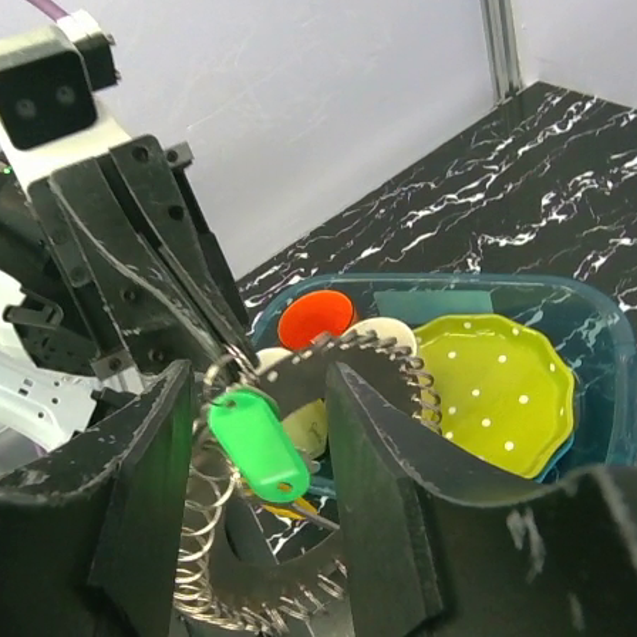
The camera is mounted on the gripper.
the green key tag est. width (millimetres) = 20
